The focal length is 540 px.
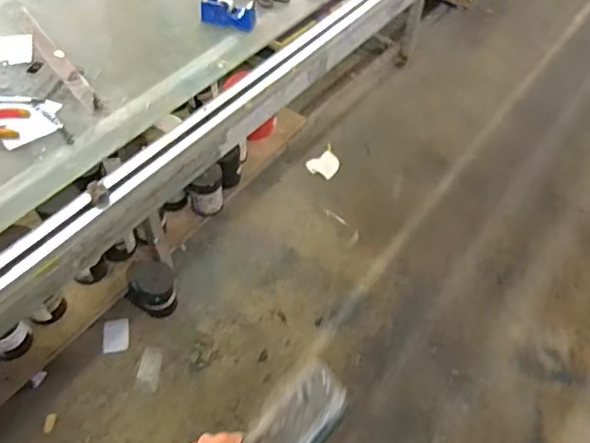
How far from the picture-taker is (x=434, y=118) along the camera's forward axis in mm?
2061

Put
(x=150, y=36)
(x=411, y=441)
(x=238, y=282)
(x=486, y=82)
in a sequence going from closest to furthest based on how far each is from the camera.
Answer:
(x=150, y=36)
(x=411, y=441)
(x=238, y=282)
(x=486, y=82)

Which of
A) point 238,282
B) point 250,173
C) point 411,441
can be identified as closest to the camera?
point 411,441

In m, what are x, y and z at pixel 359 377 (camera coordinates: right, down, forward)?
(0.181, 0.437, 1.513)

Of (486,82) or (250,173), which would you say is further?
(486,82)

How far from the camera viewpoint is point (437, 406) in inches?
57.77

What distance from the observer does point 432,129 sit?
2.031 metres

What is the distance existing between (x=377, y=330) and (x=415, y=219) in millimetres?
438

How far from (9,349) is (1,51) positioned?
688 millimetres

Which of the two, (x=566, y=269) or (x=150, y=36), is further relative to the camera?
(x=566, y=269)

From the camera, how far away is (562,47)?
2.371 metres

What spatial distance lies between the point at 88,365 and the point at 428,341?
0.954m

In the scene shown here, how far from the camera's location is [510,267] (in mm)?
1719

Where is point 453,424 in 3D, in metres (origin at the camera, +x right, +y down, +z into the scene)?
(0.425, 0.543, 1.440)

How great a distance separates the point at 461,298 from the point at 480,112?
801mm

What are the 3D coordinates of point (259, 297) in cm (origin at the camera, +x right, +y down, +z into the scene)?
(-10.8, 23.0, 165.3)

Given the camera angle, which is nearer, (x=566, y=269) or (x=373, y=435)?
(x=373, y=435)

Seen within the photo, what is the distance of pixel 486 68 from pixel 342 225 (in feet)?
3.255

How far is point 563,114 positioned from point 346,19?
1.287m

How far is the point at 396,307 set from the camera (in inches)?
64.85

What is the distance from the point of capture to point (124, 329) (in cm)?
154.8

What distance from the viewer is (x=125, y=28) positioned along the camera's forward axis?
1.232 meters

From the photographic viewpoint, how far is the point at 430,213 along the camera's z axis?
1.840m
